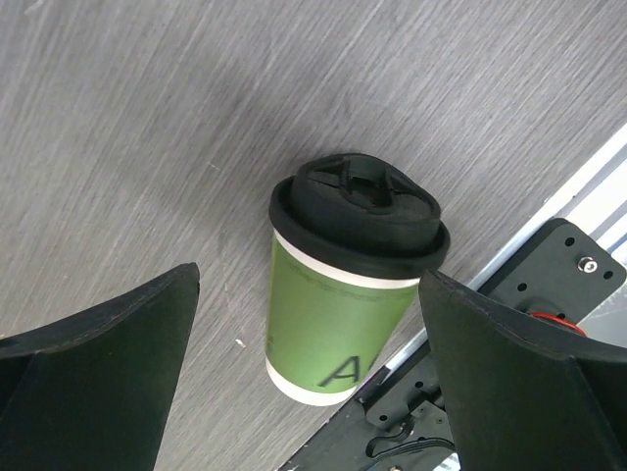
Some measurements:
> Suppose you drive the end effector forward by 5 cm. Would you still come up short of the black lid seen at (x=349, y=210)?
nope
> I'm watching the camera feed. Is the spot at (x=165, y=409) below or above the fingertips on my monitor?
below
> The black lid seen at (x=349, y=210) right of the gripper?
yep
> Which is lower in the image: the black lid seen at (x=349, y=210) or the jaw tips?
the jaw tips
